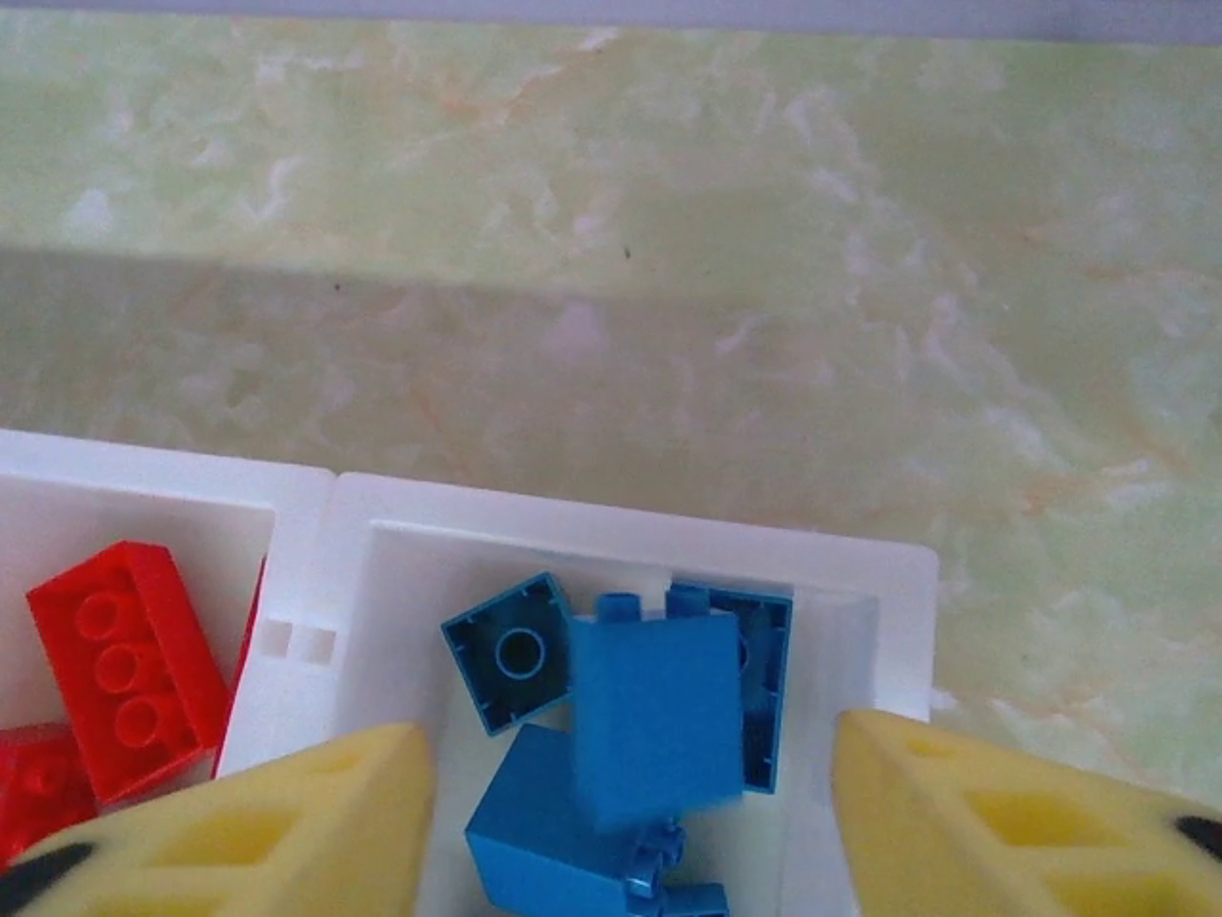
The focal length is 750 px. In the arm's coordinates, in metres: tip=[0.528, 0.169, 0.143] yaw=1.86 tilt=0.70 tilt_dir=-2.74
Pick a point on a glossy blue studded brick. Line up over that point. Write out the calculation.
Glossy blue studded brick: at (766, 658)
Going straight down, the gripper lands at: (670, 697)
Offset right in the picture: about 0.025 m
Offset up in the picture: about 0.011 m
Picture right, in the arm's axes = (cos(yaw), sin(yaw)) = (cos(1.86), sin(1.86)) = (-0.285, 0.958)
Picture up, in the arm's axes = (-sin(yaw), cos(yaw)) = (-0.958, -0.285)
Move = offset right * picture right + offset up * picture up = 0.025 * (-0.285, 0.958) + 0.011 * (-0.958, -0.285) = (-0.018, 0.021) m
Target = tip + move = (0.528, 0.169) + (-0.018, 0.021) = (0.510, 0.190) m
Distance to move = sqrt((-0.018)^2 + 0.021^2) = 0.028 m
Already lined up (within 0.02 m)? 0.028 >= 0.02, so no
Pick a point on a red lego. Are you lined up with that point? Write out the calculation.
Red lego: at (146, 698)
Going straight down, the gripper lands at: (670, 697)
Offset right in the picture: about -0.141 m
Offset up in the picture: about 0.003 m
Picture right, in the arm's axes = (cos(yaw), sin(yaw)) = (cos(1.86), sin(1.86)) = (-0.285, 0.958)
Picture up, in the arm's axes = (-sin(yaw), cos(yaw)) = (-0.958, -0.285)
Move = offset right * picture right + offset up * picture up = -0.141 * (-0.285, 0.958) + 0.003 * (-0.958, -0.285) = (0.037, -0.136) m
Target = tip + move = (0.528, 0.169) + (0.037, -0.136) = (0.565, 0.033) m
Distance to move = sqrt(0.037^2 + (-0.136)^2) = 0.141 m
Lined up (within 0.02 m)? 0.141 >= 0.02, so no
